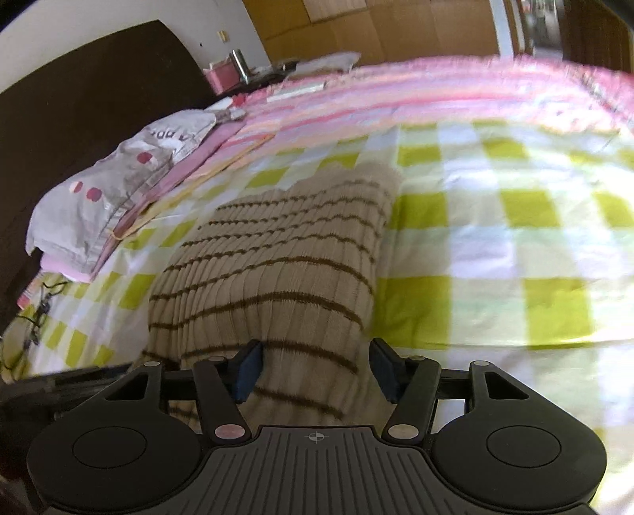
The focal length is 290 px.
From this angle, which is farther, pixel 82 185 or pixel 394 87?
pixel 394 87

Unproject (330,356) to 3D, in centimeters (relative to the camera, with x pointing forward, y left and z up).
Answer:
(14.5, -0.6, -4.1)

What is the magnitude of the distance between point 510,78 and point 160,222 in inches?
33.79

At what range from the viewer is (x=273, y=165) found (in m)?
0.464

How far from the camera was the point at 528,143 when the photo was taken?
0.923 feet

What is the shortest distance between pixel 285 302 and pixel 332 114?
57.6 centimetres

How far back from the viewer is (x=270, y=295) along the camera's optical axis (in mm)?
165

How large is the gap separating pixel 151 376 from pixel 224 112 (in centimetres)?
90.2

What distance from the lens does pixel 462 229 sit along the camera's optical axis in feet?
0.755

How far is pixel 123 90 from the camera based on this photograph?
2.595ft

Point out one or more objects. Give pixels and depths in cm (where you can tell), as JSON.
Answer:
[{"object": "dark headboard", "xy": [79, 79]}, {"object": "grey spotted pillow", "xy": [106, 190], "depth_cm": 48.4}, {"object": "black cable", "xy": [40, 312]}]

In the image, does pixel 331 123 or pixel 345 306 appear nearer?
pixel 345 306

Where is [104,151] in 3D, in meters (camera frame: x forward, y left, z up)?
(0.762, 0.739, 0.422)

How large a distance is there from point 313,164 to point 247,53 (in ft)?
6.174

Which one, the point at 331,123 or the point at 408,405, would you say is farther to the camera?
the point at 331,123

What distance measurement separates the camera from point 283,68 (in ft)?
4.152

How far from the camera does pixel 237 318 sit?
0.172 metres

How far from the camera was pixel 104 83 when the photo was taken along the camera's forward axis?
711 millimetres
